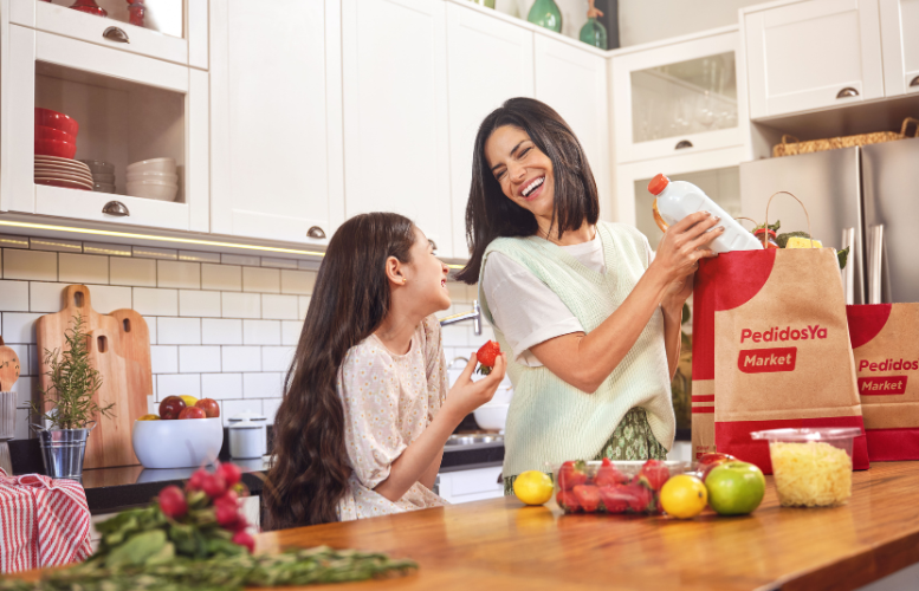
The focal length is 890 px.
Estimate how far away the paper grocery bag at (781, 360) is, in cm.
141.0
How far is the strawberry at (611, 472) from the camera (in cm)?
112.8
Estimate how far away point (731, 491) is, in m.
1.05
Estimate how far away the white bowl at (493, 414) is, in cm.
334.8
